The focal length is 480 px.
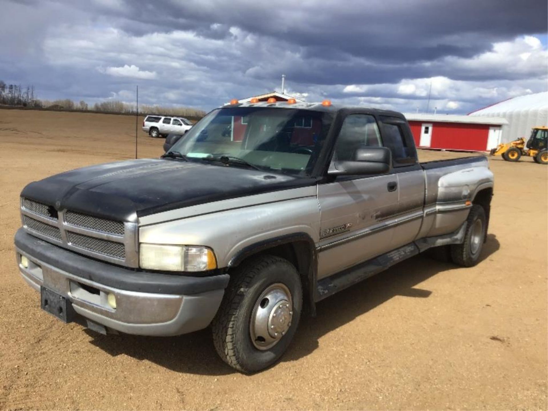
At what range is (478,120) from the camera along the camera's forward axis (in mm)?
40719

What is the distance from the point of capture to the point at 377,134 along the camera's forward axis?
493cm

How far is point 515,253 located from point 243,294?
18.8 ft

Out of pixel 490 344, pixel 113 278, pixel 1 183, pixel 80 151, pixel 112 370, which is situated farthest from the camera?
pixel 80 151

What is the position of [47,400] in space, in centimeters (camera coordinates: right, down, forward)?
(-141, 122, 300)

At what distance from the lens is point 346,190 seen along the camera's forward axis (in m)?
4.07

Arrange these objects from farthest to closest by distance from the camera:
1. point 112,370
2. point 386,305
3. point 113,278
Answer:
1. point 386,305
2. point 112,370
3. point 113,278

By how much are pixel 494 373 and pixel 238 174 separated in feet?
8.13

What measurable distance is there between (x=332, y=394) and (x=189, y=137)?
2790 millimetres

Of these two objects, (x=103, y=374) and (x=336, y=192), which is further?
(x=336, y=192)

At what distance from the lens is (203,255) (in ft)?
9.46

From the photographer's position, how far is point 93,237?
3.02 metres

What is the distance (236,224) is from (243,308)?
57 cm

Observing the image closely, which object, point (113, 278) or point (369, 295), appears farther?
point (369, 295)

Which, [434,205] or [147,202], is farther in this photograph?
[434,205]

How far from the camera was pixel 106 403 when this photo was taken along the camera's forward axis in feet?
9.86

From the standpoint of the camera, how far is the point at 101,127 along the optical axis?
133ft

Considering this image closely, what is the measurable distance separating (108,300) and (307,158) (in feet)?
6.26

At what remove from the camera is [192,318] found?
2906mm

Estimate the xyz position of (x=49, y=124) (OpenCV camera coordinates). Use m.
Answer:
(-18.51, -6.64, 39.66)

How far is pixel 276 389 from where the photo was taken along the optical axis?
10.8 ft

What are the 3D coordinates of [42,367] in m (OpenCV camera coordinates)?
(-1.62, 1.13, 3.36)

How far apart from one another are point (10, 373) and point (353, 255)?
2.82m
